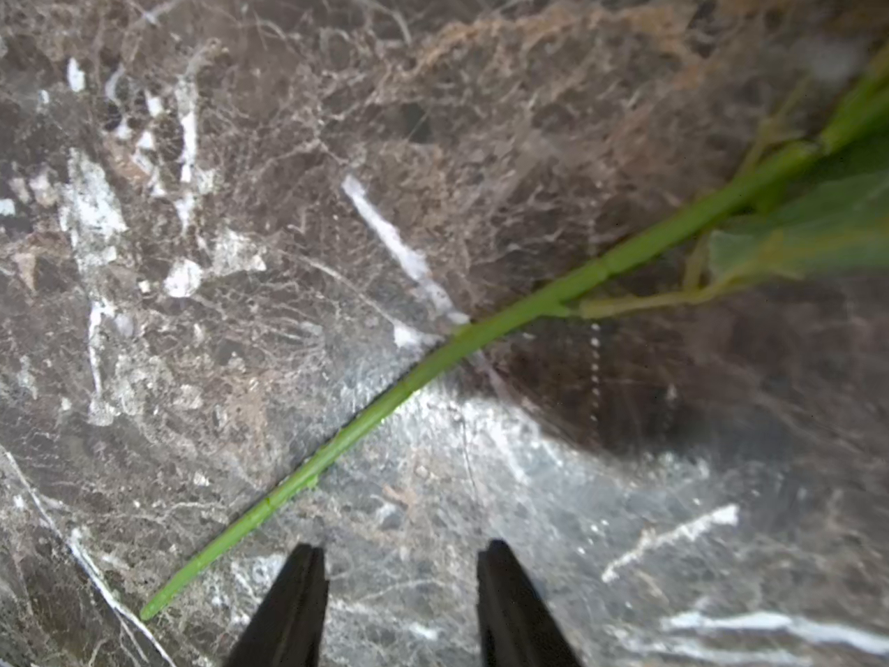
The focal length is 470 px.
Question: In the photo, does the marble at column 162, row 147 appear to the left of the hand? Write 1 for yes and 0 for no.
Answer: 1

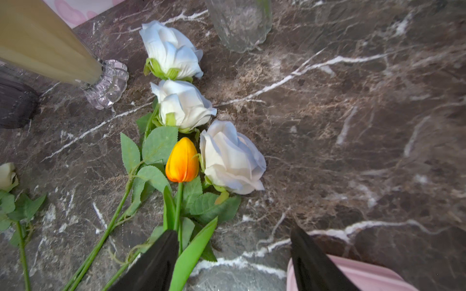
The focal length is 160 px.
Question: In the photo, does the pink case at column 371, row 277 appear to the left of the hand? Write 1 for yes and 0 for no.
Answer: 0

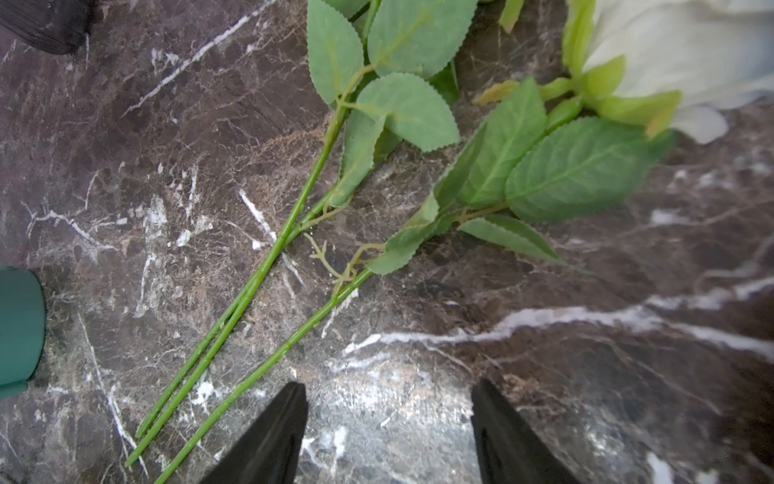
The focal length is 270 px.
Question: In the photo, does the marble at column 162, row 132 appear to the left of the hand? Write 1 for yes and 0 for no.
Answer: 1

